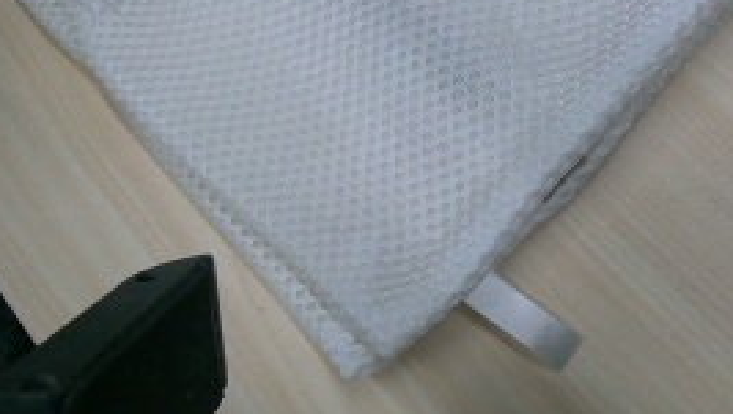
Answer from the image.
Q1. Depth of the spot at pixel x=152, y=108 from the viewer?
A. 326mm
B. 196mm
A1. B

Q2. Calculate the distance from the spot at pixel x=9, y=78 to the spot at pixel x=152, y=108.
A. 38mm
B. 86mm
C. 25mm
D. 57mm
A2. D

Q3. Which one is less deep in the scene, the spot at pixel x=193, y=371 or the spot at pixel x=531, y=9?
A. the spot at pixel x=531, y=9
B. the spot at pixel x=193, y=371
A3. B

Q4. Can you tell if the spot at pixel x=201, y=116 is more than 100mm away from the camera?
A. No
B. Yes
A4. B

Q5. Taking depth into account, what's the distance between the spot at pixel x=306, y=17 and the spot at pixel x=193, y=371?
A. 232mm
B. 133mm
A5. B

